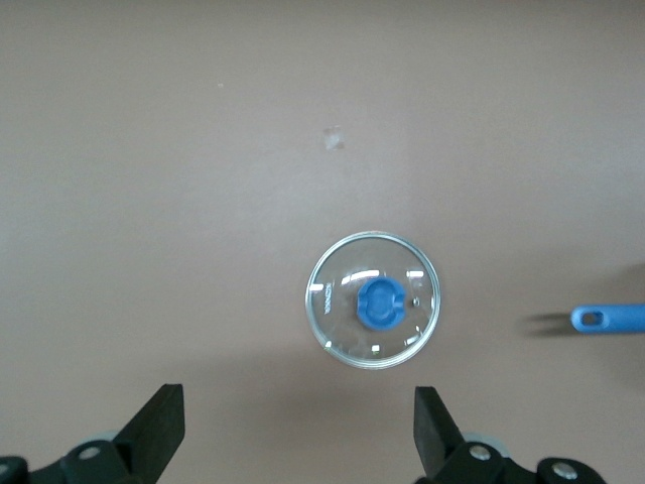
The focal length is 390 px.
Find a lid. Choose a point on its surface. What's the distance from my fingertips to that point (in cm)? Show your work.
Where the fingertips would meet: at (301, 394), depth ≈ 16.4 cm
Lid: at (372, 300), depth ≈ 46.1 cm
Ahead = object depth − fingertip depth = 46.1 − 16.4 = 29.7 cm
Right of the fingertips ≈ 6.5 cm
Down from the fingertips ≈ 0.2 cm
Straight-line distance = √(ahead² + right² + down²) = √(29.7² + 6.5² + 0.2²) = 30.4 cm
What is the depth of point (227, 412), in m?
0.488
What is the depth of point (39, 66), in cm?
48.4
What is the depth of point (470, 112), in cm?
51.7
